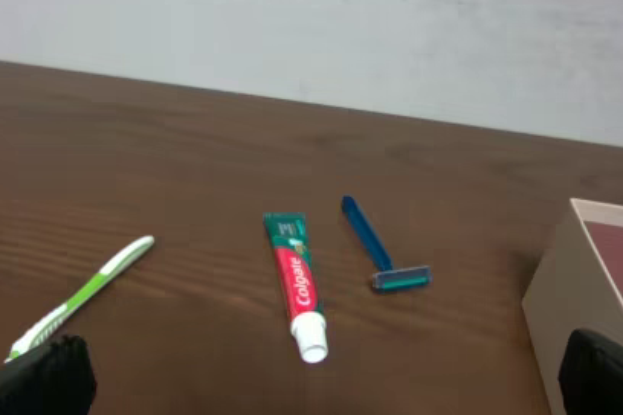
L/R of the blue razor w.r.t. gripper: right
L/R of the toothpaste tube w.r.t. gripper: left
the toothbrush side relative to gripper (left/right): left
